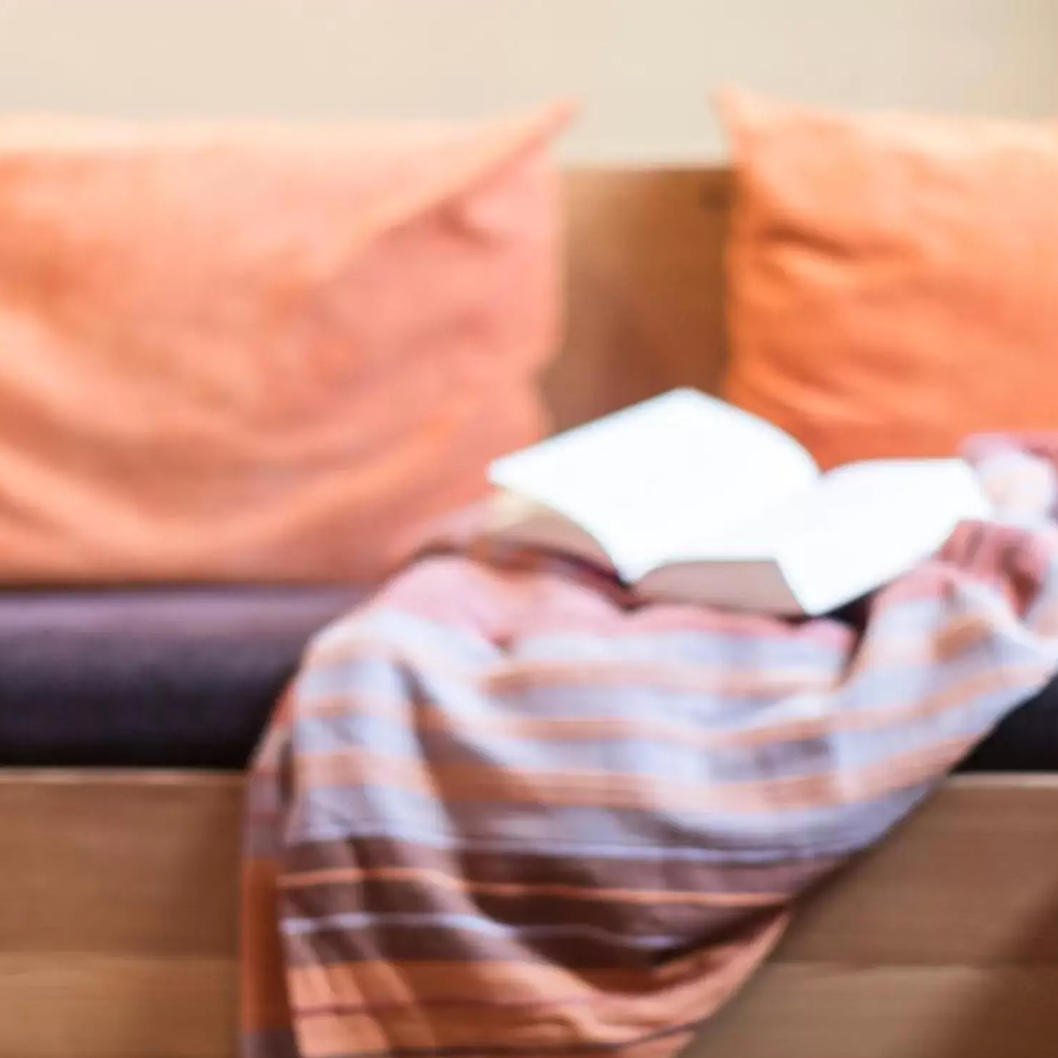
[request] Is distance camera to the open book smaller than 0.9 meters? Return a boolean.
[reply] False
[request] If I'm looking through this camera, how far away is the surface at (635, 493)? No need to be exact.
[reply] 1.9 meters.
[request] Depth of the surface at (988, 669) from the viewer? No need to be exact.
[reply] 1.7 meters.
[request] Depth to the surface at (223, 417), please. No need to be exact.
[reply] 2.3 meters.
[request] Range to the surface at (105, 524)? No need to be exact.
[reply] 2.2 meters.
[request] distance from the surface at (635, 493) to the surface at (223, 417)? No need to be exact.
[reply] 0.5 meters.
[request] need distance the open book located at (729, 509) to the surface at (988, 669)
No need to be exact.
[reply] 0.3 meters.
